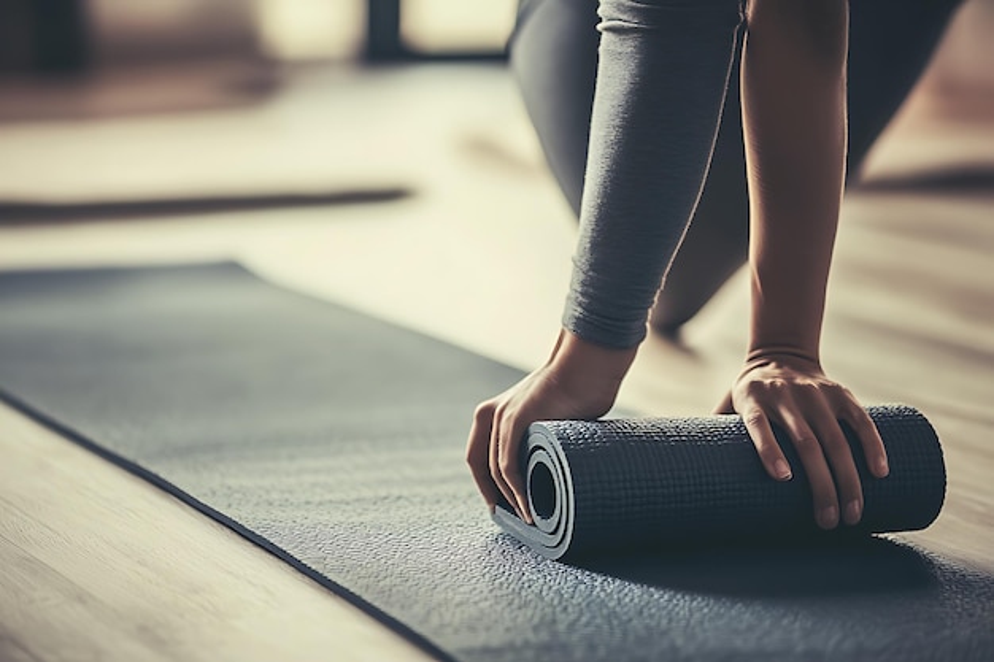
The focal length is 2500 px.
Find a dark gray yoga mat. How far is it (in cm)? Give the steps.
Position in the image: (704, 484)
Opposite edges: (497, 507), (945, 475)
Size in pixels = sqrt((945 - 497)**2 + (507 - 475)**2) = 449 px
True size ~ 44.0 cm
Depth = focal length * true size / size in pixels = 2500 * 44.0 / 449 = 245.0 cm
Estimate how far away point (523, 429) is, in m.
2.495
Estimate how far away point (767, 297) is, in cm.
261.2
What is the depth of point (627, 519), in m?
2.428
